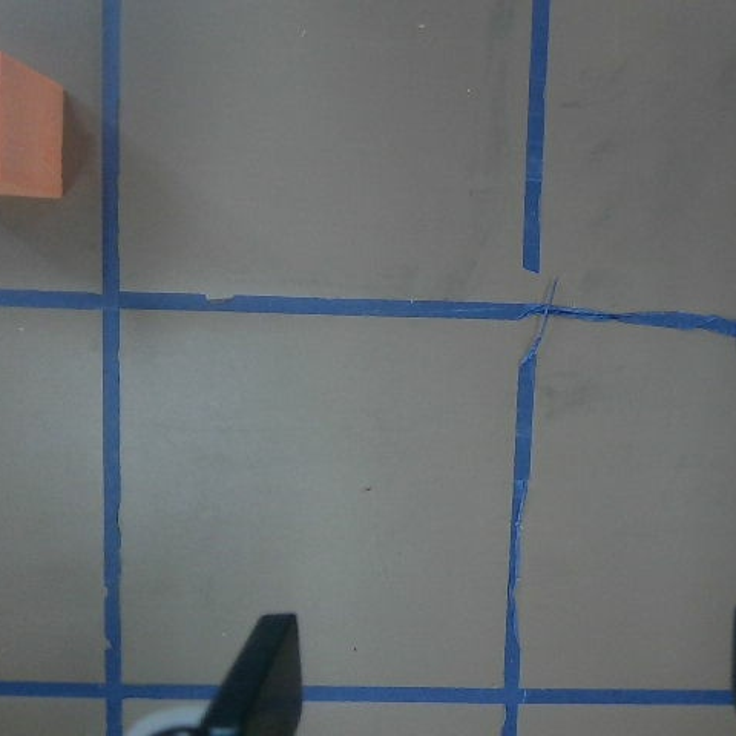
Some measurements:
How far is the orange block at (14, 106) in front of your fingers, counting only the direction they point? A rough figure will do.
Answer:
approximately 0.22 meters
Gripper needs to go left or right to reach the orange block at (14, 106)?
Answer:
left
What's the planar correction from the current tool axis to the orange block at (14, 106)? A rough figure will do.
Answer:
0.24 meters left / 0.17 meters up
